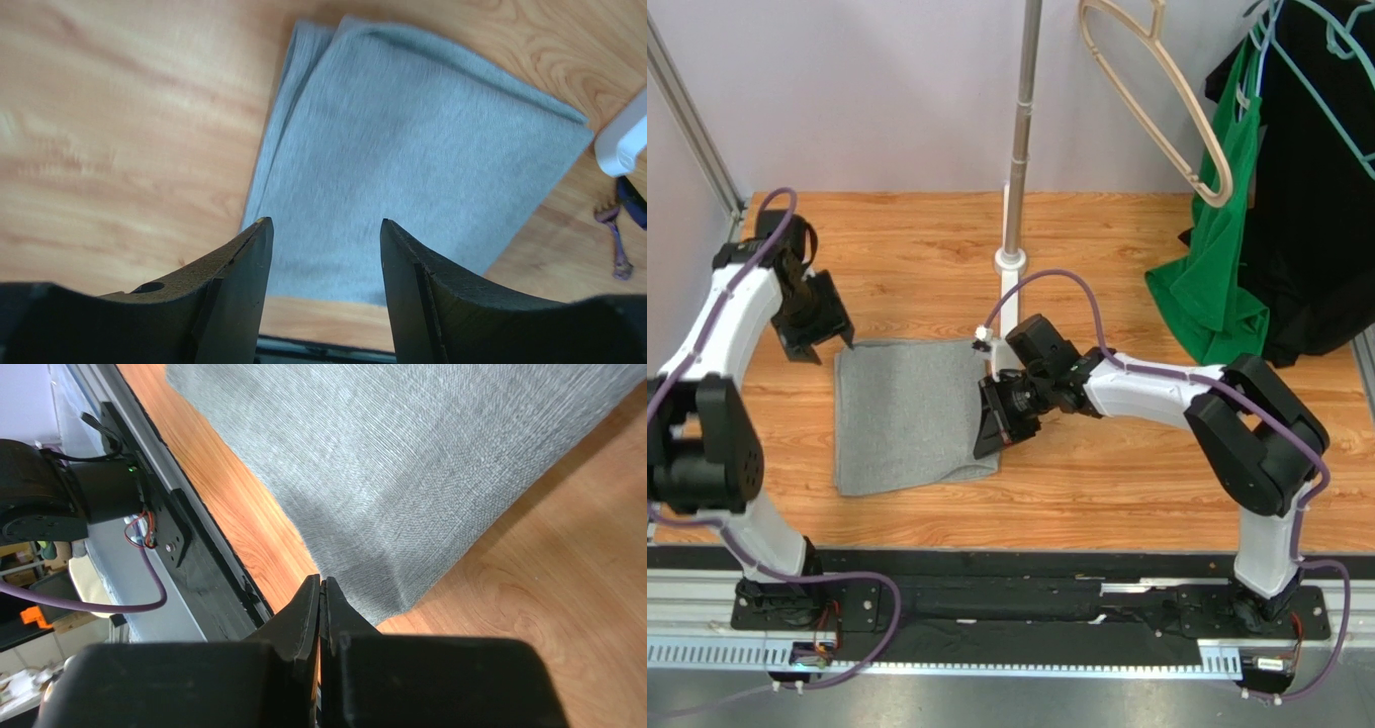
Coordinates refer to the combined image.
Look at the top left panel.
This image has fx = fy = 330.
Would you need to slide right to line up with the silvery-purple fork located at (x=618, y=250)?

yes

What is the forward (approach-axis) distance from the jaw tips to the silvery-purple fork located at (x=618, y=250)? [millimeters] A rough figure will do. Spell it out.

one hundred eight millimetres

